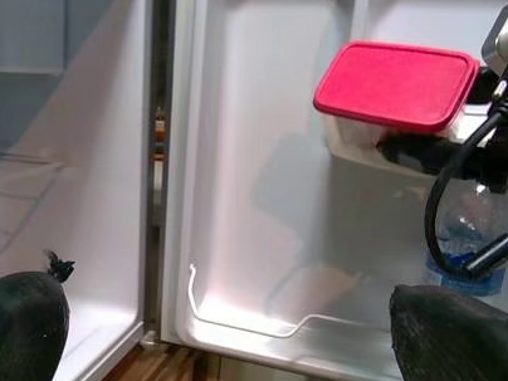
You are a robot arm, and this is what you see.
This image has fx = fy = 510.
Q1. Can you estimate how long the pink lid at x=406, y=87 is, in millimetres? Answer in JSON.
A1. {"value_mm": 93}

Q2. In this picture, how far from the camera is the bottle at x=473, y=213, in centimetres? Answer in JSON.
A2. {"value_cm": 43.3}

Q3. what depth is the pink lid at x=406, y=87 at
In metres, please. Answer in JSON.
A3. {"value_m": 0.314}

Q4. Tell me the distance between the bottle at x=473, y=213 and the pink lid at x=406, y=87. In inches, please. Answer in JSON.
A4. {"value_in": 6.9}

